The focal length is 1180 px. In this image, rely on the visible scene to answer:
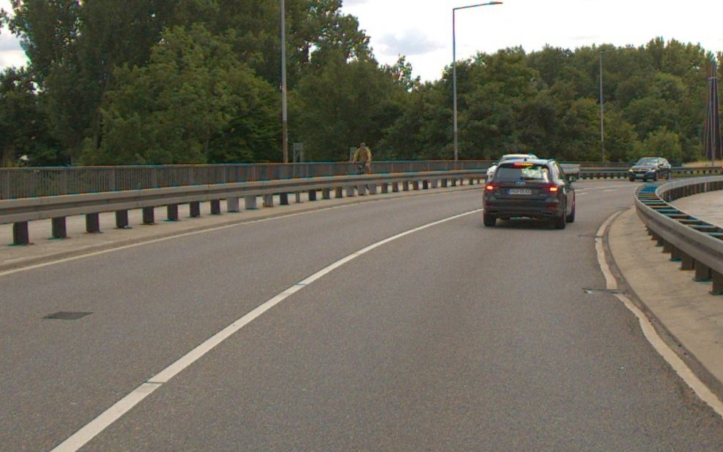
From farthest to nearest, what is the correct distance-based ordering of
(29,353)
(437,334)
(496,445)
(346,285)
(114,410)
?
(346,285) > (437,334) > (29,353) > (114,410) > (496,445)

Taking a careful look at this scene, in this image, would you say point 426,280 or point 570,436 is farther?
point 426,280

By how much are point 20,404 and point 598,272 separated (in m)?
9.82

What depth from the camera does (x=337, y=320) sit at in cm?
1086

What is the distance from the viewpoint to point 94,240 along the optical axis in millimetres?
18738

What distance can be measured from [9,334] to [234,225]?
47.3ft

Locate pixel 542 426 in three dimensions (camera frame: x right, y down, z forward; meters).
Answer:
(1.05, 1.10, 6.81)

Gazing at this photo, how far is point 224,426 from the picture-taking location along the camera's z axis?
22.0 ft

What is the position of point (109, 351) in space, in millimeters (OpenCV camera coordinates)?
(-1898, 901, 9136)

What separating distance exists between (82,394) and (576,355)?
3863 millimetres

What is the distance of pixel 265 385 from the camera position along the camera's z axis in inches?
310

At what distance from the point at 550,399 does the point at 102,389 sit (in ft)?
9.28

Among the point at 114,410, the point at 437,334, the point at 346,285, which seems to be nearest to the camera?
the point at 114,410

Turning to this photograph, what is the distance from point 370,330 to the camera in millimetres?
10341

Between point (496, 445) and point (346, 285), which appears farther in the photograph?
point (346, 285)

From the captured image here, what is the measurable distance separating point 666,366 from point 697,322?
6.34 feet

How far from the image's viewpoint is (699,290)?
12.7 meters

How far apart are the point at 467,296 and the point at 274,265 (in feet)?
12.5

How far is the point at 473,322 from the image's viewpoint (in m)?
11.0

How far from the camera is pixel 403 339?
9.96 metres

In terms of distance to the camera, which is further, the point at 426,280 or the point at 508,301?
the point at 426,280

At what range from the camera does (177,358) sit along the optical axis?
877 cm

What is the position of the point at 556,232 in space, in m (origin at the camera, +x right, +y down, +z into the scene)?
(4.03, 0.14, 24.19)
